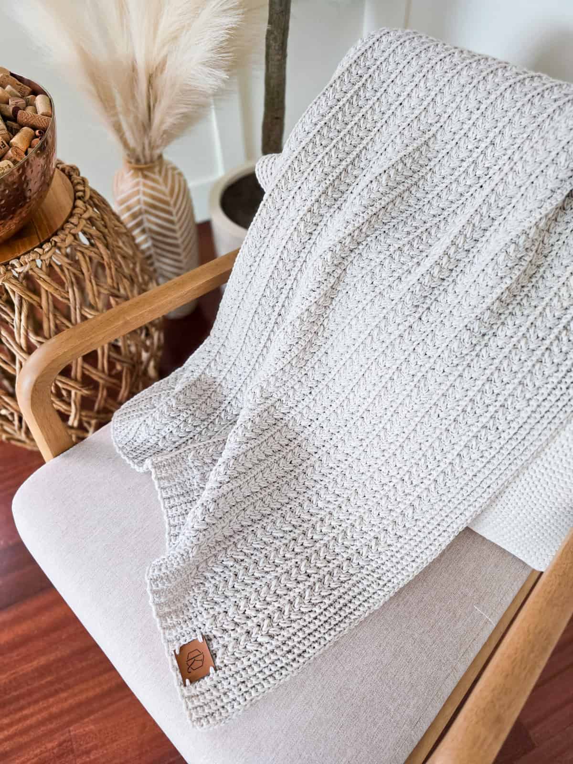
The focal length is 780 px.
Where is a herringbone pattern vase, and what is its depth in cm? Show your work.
Pixel: (160, 218)
Edges: (140, 165), (192, 309)
Size in pixels = √((192 − 140)² + (309 − 165)²) = 153 px
Actual size ≈ 27.7 cm
Depth = focal length × actual size / size in pixels = 780 × 27.7 / 153 = 141.2 cm
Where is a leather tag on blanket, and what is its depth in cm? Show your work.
Pixel: (194, 660)
Edges: (191, 682), (197, 640)
Size in pixels = √((197 − 191)² + (682 − 640)²) = 42 px
Actual size ≈ 5.2 cm
Depth = focal length × actual size / size in pixels = 780 × 5.2 / 42 = 96.6 cm
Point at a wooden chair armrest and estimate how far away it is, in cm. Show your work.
Pixel: (95, 338)
Edges: (22, 412), (238, 250)
Size in pixels = √((238 − 22)² + (412 − 250)²) = 270 px
Actual size ≈ 36.8 cm
Depth = focal length × actual size / size in pixels = 780 × 36.8 / 270 = 106.3 cm
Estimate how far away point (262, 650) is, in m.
0.943
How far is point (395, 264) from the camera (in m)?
0.984
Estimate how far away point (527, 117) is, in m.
0.913
